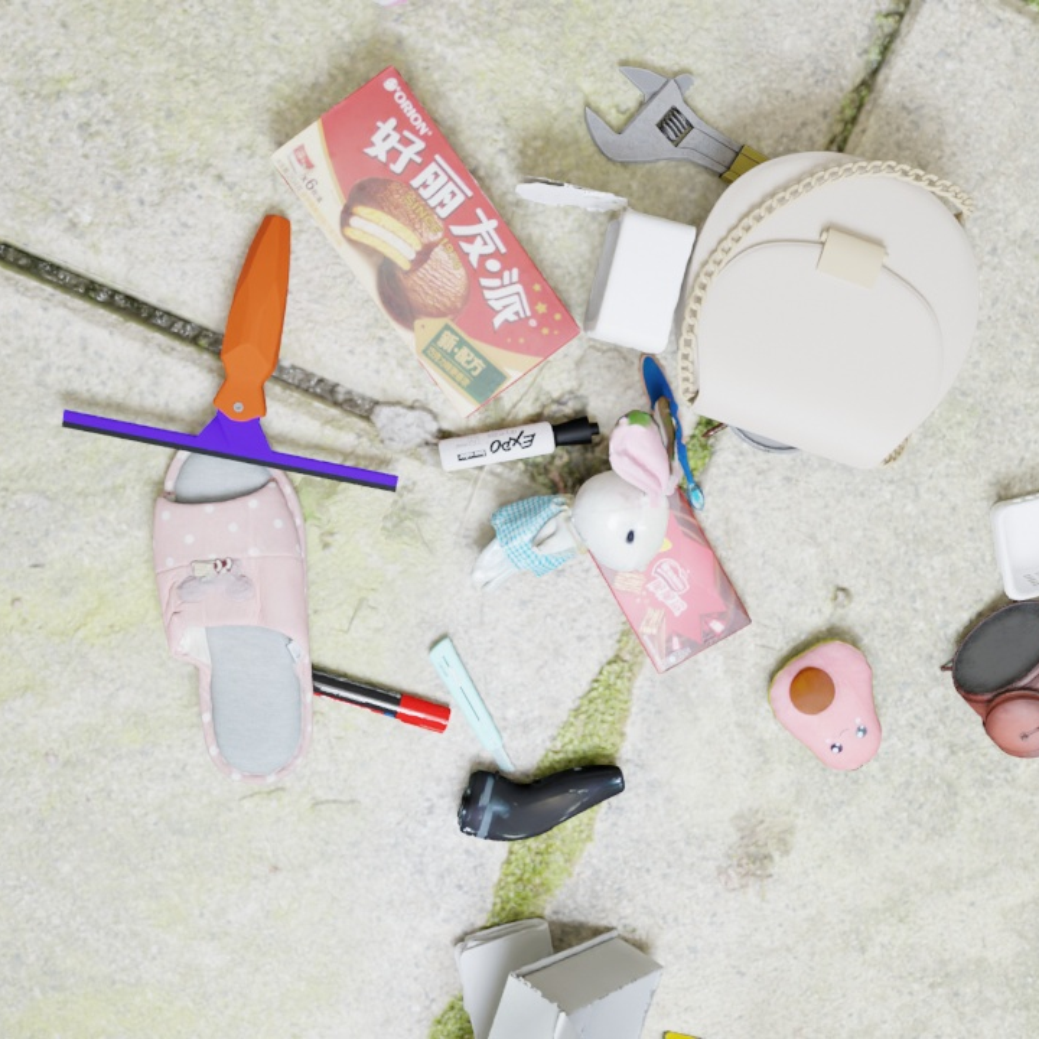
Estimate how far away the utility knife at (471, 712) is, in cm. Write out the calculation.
Opposite edges: (436, 640), (505, 772)
Physical span parallel to the image plane ≈ 12.2 cm
Apparent span = √((505 − 436)² + (772 − 640)²) = 149 px
Focal length ≈ 1320 px
Distance = focal length × physical span ÷ apparent span = 1320 × 12.2 ÷ 149 = 108.1 cm
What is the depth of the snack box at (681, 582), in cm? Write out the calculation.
Opposite edges: (670, 497), (742, 628)
Physical span parallel to the image plane ≈ 12.1 cm
Apparent span = √((742 − 670)² + (628 − 497)²) = 149 px
Distance = focal length × physical span ÷ apparent span = 1320 × 12.1 ÷ 149 = 107.2 cm
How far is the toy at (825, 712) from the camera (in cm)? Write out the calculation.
Opposite edges: (833, 639), (833, 769)
Physical span parallel to the image plane ≈ 10.8 cm
Apparent span = 769 − 639 = 130 px
Distance = focal length × physical span ÷ apparent span = 1320 × 10.8 ÷ 130 = 109.7 cm
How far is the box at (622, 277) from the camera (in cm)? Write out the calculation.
Opposite edges: (516, 191), (696, 237)
Physical span parallel to the image plane ≈ 13.7 cm
Apparent span = √((696 − 516)² + (237 − 191)²) = 186 px
Distance = focal length × physical span ÷ apparent span = 1320 × 13.7 ÷ 186 = 97.2 cm
